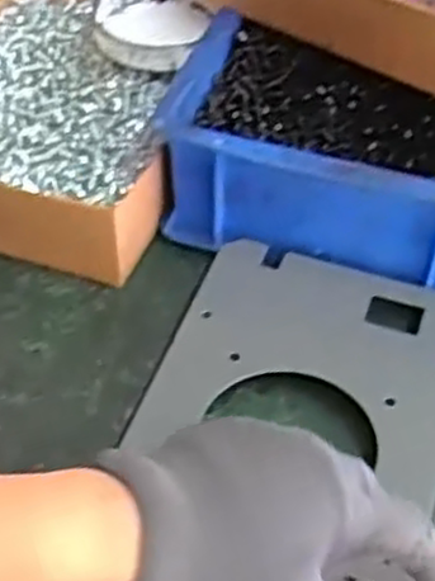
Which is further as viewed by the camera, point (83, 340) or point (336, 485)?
point (83, 340)

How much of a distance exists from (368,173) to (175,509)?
23.2 cm

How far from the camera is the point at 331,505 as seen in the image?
1.015 feet

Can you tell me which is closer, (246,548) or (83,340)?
(246,548)

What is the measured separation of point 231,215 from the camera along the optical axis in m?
0.518

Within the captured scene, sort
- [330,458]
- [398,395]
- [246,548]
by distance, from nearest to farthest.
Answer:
[246,548] → [330,458] → [398,395]

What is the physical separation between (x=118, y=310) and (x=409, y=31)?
0.707 ft

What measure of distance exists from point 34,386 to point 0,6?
0.280 m

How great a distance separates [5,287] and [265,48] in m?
0.216

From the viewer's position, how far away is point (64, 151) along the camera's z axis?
0.553 m

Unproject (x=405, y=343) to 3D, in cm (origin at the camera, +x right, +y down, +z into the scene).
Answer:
(9.9, 2.8, 47.4)

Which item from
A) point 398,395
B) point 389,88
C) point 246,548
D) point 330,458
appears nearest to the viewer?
point 246,548

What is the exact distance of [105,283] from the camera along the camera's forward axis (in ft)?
1.708

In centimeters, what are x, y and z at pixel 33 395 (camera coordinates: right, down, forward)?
(-9.6, 5.4, 46.6)

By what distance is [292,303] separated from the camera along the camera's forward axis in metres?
0.490

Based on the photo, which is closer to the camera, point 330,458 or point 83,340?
point 330,458

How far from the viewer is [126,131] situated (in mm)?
567

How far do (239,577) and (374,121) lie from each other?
34.8cm

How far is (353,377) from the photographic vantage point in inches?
17.89

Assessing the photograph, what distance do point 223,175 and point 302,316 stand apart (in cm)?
8.6

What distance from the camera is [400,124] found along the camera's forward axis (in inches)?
22.02

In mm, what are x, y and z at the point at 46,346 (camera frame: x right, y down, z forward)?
(-93, 31, 489)

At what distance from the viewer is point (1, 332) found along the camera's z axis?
49.5cm
